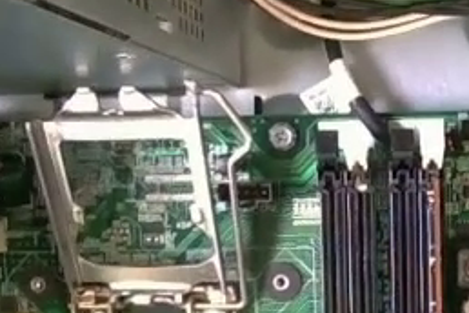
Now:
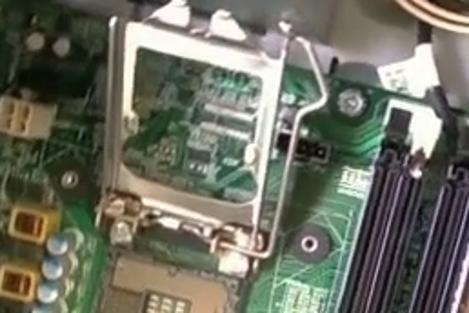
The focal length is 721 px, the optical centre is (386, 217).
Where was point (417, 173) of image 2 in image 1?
[362, 187]
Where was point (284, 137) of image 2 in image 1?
[225, 187]
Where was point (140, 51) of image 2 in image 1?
[66, 145]
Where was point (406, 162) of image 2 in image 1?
[346, 180]
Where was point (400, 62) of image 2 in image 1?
[320, 83]
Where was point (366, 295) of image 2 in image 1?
out of view
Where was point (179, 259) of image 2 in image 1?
out of view
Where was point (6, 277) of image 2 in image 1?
out of view
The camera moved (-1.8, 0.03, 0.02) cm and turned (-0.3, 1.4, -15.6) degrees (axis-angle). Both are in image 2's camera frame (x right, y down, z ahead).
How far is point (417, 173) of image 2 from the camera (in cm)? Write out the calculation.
In image 1: (362, 187)
Lens distortion: small
With the camera's turn undone = (362, 187) rotated by (0.3, -1.4, 15.6) degrees = (354, 175)
Disparity in x = 354 - 417 = -63 px
Pixels from centre = 354 - 386 = -32 px
Depth = (focal length * move right - pixels from centre * move ahead) / disparity = (721 * (-1.8) - (-32) * 0.02) / (-63) = (-1297.8 - (-0.64)) / (-63) = -1297.16 / (-63) = 20.6 cm
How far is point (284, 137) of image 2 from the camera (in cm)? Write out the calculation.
In image 1: (225, 187)
Lens distortion: small
With the camera's turn undone = (225, 187) rotated by (0.3, -1.4, 15.6) degrees = (221, 138)
Disparity in x = 221 - 284 = -63 px
Pixels from centre = 221 - 386 = -165 px
Depth = (focal length * move right - pixels from centre * move ahead) / disparity = (721 * (-1.8) - (-165) * 0.02) / (-63) = (-1297.8 - (-3.3)) / (-63) = -1294.5 / (-63) = 20.5 cm
